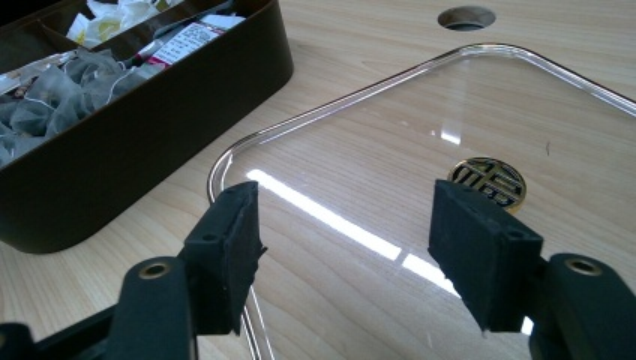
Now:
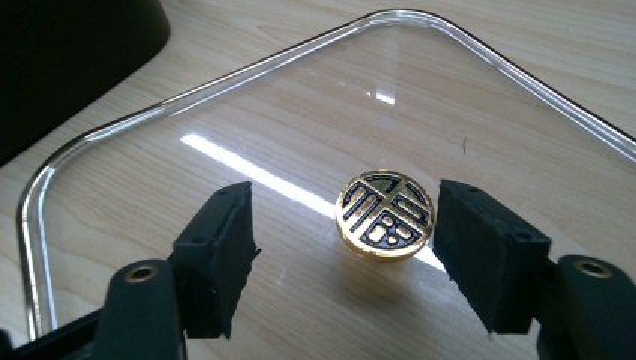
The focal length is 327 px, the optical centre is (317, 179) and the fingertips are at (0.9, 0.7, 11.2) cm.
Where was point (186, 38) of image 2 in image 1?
[306, 72]
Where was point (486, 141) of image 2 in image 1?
[569, 145]
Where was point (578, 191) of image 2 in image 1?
out of view
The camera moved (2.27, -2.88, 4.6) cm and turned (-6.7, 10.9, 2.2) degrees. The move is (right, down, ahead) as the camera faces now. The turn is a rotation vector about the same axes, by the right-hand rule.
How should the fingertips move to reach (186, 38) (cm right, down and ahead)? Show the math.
In image 1: (306, 72)
Lens distortion: small
Without the rotation = (306, 72) rotated by (6.7, -10.9, -2.2) degrees = (235, 26)
Shift in x = 235 - 186 = 49 px
Pixels from centre = 235 - 317 = -82 px
Depth = (focal length * move right - pixels from centre * move ahead) / shift = (327 * 2.27 - (-82) * 4.6) / 49 = (742.29 - (-377.2)) / 49 = 1119.49 / 49 = 22.8 cm
Right of the camera = (x - centre x) * depth / focal length = (186 - 317) * 22.8 / 327 = -9.1 cm
Down from the camera = (y - centre y) * depth / focal length = (38 - 179) * 22.8 / 327 = -9.8 cm
Offset = (right, down, depth) - fingertips = (-9.1, -9.8, 22.8) - (0.9, 0.7, 11.2) = (-10.0, -10.5, 11.6) cm
Would the fingertips close on that exact spot? no
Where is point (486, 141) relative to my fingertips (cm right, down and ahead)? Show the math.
In image 1: (569, 145)
Lens distortion: small
Without the rotation = (569, 145) rotated by (6.7, -10.9, -2.2) degrees = (483, 104)
Shift in y = 104 - 141 = -37 px
Pixels from centre = 104 - 179 = -75 px
Depth = (focal length * move down - pixels from centre * move ahead) / shift = (327 * (-2.88) - (-75) * 4.6) / (-37) = (-941.76 - (-345)) / (-37) = -596.76 / (-37) = 16.1 cm
Right of the camera = (x - centre x) * depth / focal length = (486 - 317) * 16.1 / 327 = 8.3 cm
Down from the camera = (y - centre y) * depth / focal length = (141 - 179) * 16.1 / 327 = -1.9 cm
Offset = (right, down, depth) - fingertips = (8.3, -1.9, 16.1) - (0.9, 0.7, 11.2) = (7.4, -2.6, 4.9) cm
Would the fingertips close on that exact spot? no
